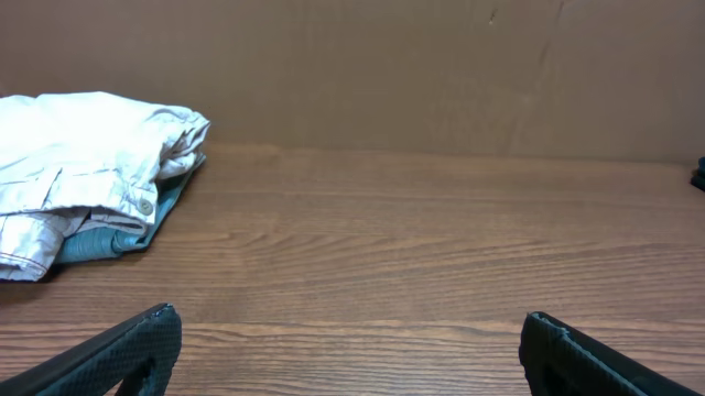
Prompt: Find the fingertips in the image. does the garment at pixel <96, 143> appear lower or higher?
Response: higher

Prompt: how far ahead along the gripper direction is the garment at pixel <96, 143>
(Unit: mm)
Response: 267 millimeters

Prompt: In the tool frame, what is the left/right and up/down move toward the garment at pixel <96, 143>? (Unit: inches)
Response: 10.0 inches to the left, 1.3 inches down

